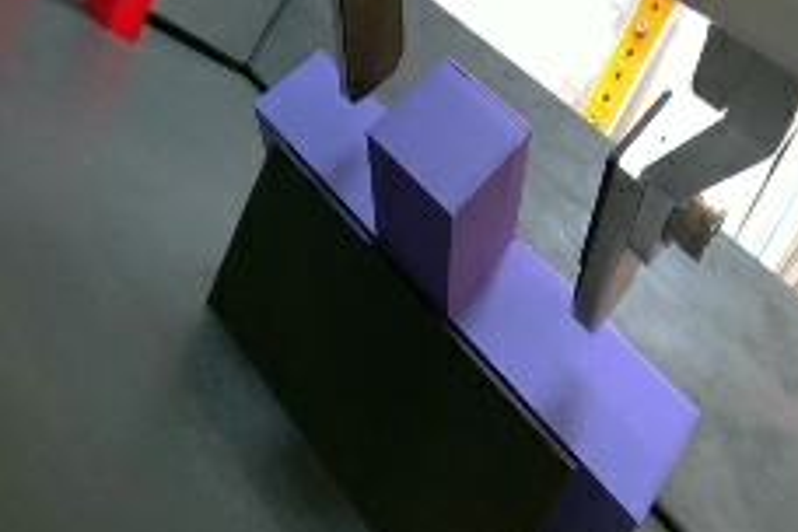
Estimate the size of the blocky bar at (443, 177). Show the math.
True size ≈ 4.7 cm
Opposite edges: (381, 115), (510, 244)
Size in pixels = √((510 − 381)² + (244 − 115)²) = 182 px
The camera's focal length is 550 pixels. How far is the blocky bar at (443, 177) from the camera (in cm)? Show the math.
Distance from the camera = focal length × true size ÷ size in pixels = 550 × 4.7 ÷ 182 = 14.2 cm
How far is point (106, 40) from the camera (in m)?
0.323
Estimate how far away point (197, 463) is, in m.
0.132
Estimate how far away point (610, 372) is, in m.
0.147
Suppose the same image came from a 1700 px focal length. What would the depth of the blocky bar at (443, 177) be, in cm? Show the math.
Distance from the camera = focal length × true size ÷ size in pixels = 1700 × 4.7 ÷ 182 = 43.9 cm
